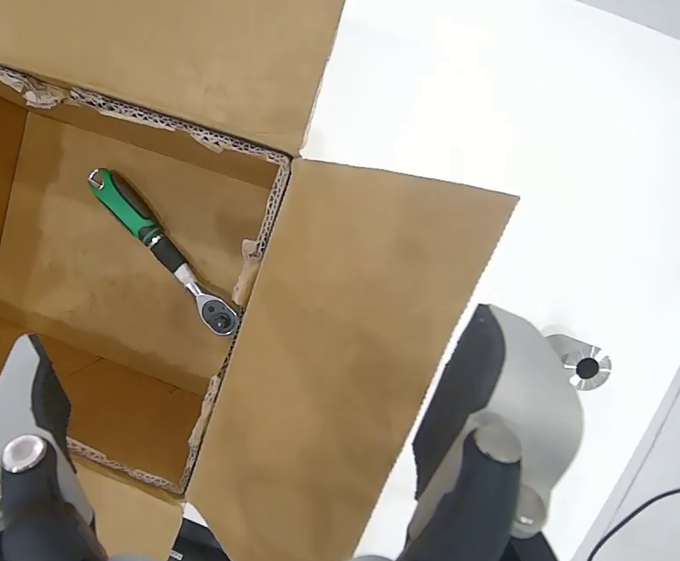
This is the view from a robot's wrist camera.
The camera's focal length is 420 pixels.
Input: Who's farther from the camera here, the spot at pixel (17, 497) or the spot at pixel (261, 155)? Answer in a sentence.
Output: Measured from the camera, the farther of the spot at pixel (17, 497) and the spot at pixel (261, 155) is the spot at pixel (261, 155).
Input: Who's farther from the camera here, the spot at pixel (111, 15) or the spot at pixel (618, 249)? Answer in a sentence.
Output: Measured from the camera, the farther of the spot at pixel (111, 15) and the spot at pixel (618, 249) is the spot at pixel (618, 249).
Input: Who's farther from the camera here, the spot at pixel (658, 536) or the spot at pixel (604, 136)? Answer in a sentence.
Output: Measured from the camera, the farther of the spot at pixel (658, 536) and the spot at pixel (604, 136) is the spot at pixel (658, 536).
